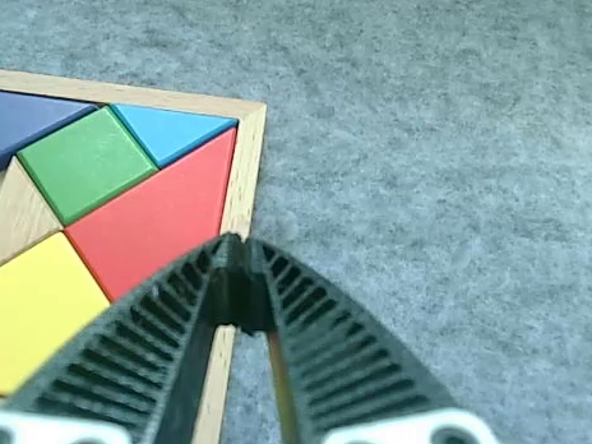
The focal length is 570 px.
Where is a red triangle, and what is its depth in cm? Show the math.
Position in the image: (165, 217)
Endpoints: (88, 266), (228, 176)
Span in pixels = √((228 − 88)² + (266 − 176)²) = 166 px
Real span ≈ 5.3 cm
Distance = focal length × real span / span in pixels = 570 × 5.3 / 166 = 18.2 cm
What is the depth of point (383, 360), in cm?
8.4
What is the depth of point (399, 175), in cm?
21.2
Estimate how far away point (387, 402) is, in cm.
7.7
